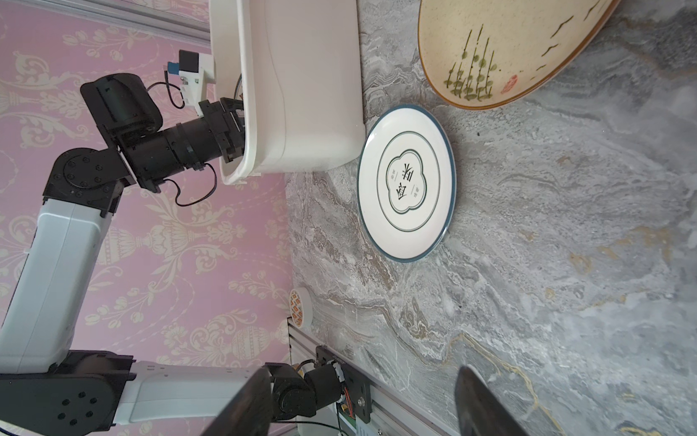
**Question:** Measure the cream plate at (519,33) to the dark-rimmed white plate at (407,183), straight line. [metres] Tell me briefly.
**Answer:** roughly 0.175 m

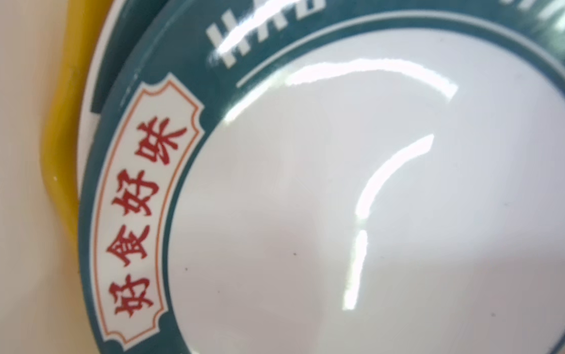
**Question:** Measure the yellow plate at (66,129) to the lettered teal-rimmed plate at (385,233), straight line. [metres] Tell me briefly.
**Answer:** roughly 0.102 m

